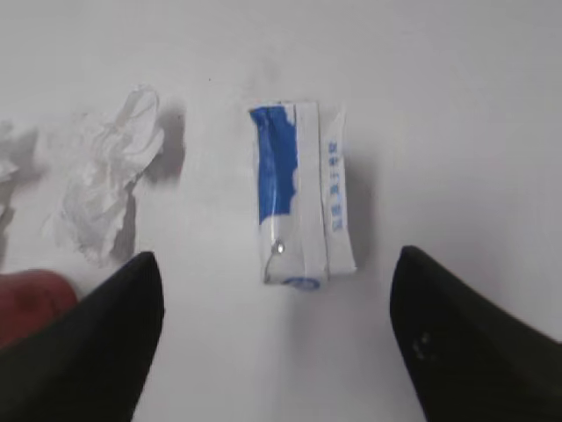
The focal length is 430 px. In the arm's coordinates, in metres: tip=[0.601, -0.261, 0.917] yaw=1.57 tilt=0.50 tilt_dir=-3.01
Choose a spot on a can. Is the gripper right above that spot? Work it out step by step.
Can: at (26, 303)
Going straight down, the gripper lands at: (283, 273)
Error right in the image ~ -0.127 m
Error up in the image ~ -0.020 m
Image right, in the arm's axes = (cos(yaw), sin(yaw)) = (cos(1.57), sin(1.57)) = (0.001, 1.000)
Image up, in the arm's axes = (-sin(yaw), cos(yaw)) = (-1.000, 0.001)
Move = error right * image right + error up * image up = -0.127 * (0.001, 1.000) + (-0.020) * (-1.000, 0.001) = (0.020, -0.127) m
Target = tip + move = (0.601, -0.261) + (0.020, -0.127) = (0.621, -0.388) m
Length of the move = sqrt(0.020**2 + (-0.127)**2) = 0.129 m
Lined up (within 0.02 m)? 0.129 >= 0.02, so no
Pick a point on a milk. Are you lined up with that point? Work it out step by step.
Milk: at (300, 202)
Going straight down, the gripper lands at: (283, 273)
Error right in the image ~ 0.006 m
Error up in the image ~ 0.025 m
Image right, in the arm's axes = (cos(yaw), sin(yaw)) = (cos(1.57), sin(1.57)) = (0.001, 1.000)
Image up, in the arm's axes = (-sin(yaw), cos(yaw)) = (-1.000, 0.001)
Move = error right * image right + error up * image up = 0.006 * (0.001, 1.000) + 0.025 * (-1.000, 0.001) = (-0.025, 0.006) m
Target = tip + move = (0.601, -0.261) + (-0.025, 0.006) = (0.576, -0.255) m
Length of the move = sqrt((-0.025)**2 + 0.006**2) = 0.026 m
Lined up (within 0.02 m)? 0.026 >= 0.02, so no
